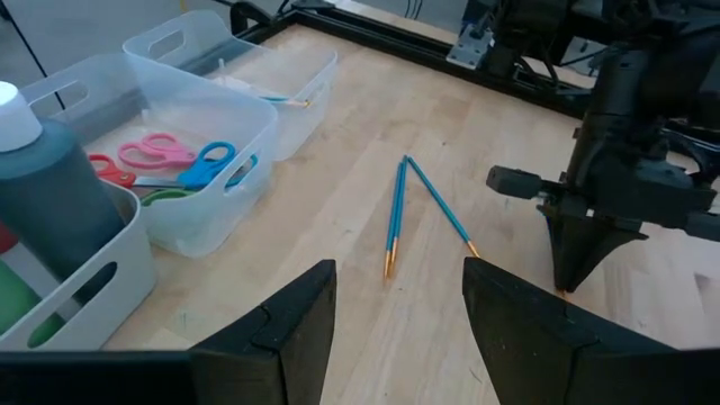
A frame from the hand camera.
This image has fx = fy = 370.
Operator: State whether the blue scissors seen at (206, 168) appears left or right of the gripper.
Robot: Left.
Operator: 17 inches forward along the gripper axis — would that still leave it short of the blue scissors seen at (206, 168)? Answer yes or no.
Robot: No.
